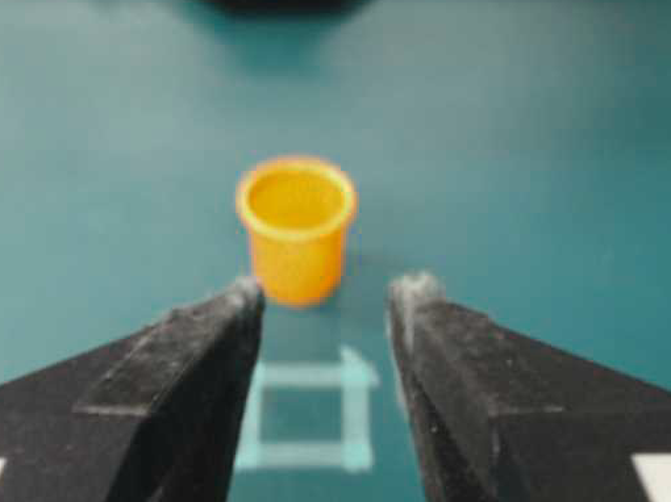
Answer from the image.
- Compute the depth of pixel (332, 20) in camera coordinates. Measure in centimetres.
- It's 66.5cm away.
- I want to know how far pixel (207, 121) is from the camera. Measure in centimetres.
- It's roughly 56.7cm from the lens.
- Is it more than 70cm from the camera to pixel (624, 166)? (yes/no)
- no
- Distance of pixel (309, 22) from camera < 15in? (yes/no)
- no
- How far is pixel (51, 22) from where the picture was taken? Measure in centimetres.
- 65.3cm.
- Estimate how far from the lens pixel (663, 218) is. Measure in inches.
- Depth: 20.3in.
